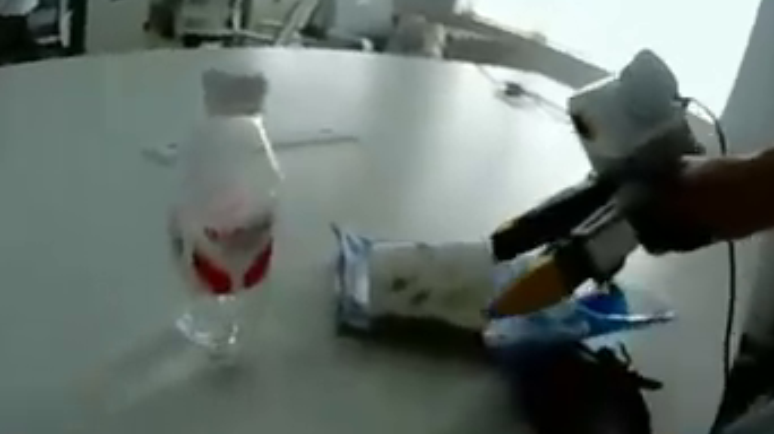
Check whether the width of the bottle is under 5 in.
Answer:
Yes.
Depth to the bottle, please. [inches]
Answer:
8.8
